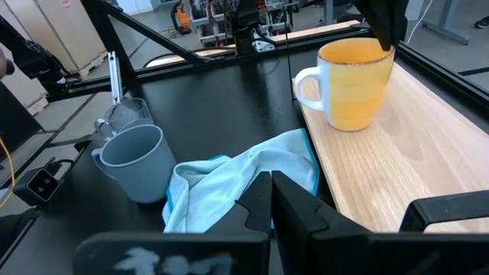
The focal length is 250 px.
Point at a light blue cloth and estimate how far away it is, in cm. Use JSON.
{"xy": [209, 182], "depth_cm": 34.6}
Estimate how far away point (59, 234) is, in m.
0.348
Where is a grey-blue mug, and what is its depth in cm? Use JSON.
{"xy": [147, 176], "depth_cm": 31.7}
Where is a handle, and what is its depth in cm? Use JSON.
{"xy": [308, 71], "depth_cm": 33.2}
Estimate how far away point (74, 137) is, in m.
2.171
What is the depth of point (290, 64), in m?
0.640
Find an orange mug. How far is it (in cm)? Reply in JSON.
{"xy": [350, 73], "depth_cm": 27.5}
